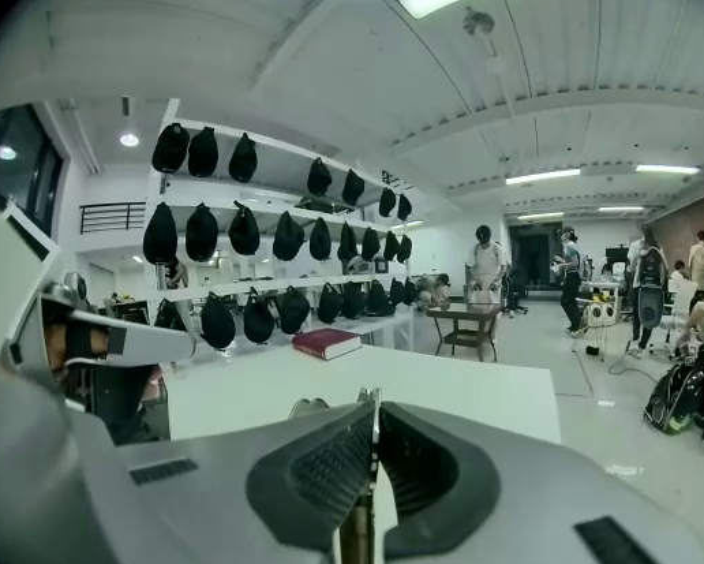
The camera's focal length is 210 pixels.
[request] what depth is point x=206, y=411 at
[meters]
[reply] 0.35
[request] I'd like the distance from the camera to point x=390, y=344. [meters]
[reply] 2.46
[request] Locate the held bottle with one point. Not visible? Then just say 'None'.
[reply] None
